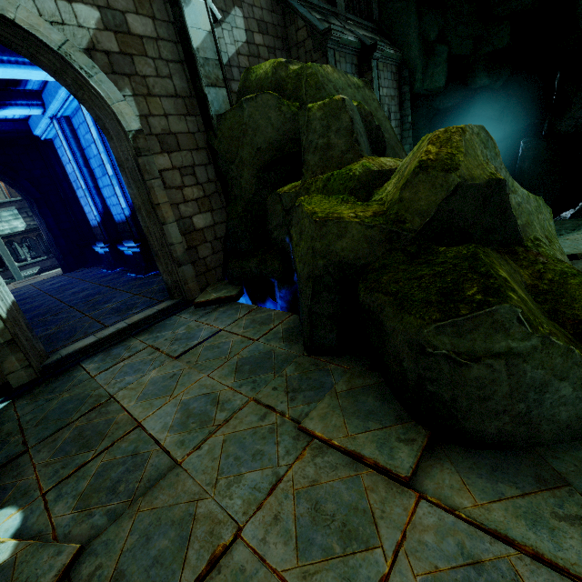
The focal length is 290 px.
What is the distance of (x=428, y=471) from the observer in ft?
7.18

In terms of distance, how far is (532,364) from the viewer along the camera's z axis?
201 centimetres

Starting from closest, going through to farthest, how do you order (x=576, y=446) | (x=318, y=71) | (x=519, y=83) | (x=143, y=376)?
1. (x=576, y=446)
2. (x=143, y=376)
3. (x=318, y=71)
4. (x=519, y=83)

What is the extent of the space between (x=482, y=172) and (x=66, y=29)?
6.51 metres

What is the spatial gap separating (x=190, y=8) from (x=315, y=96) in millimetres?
2998

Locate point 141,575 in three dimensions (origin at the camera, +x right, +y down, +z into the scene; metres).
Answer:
(-1.00, 1.89, 1.94)

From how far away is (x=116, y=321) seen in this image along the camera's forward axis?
6148 mm

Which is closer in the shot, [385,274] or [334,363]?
[385,274]

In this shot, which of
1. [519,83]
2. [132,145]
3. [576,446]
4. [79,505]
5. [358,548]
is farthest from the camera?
[519,83]

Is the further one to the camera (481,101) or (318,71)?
(481,101)

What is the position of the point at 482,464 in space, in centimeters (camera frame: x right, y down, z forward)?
(142, 128, 215)

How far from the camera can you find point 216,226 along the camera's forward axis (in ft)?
23.1

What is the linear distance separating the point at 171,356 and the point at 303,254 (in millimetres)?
2676

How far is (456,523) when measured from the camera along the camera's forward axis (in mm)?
1870

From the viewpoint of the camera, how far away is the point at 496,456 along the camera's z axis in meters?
2.18

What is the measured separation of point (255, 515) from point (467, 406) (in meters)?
1.77

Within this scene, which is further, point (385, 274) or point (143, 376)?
point (143, 376)

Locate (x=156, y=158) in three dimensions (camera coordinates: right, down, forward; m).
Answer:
(-2.70, -2.67, 5.86)

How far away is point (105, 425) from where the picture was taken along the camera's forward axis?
3.44 metres

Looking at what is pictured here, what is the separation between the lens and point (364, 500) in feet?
6.87

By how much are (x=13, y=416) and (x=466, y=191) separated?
6.32 metres

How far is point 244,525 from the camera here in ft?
6.93

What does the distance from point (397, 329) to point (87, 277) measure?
12855 mm
